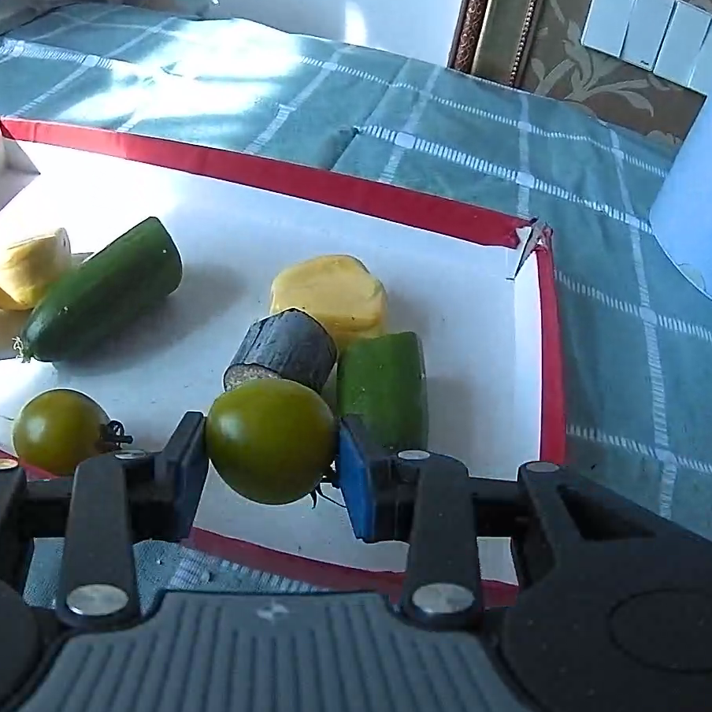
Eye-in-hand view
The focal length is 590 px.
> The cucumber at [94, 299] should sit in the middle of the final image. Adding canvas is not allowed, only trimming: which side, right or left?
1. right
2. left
1
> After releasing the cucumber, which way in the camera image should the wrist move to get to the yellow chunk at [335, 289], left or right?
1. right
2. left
1
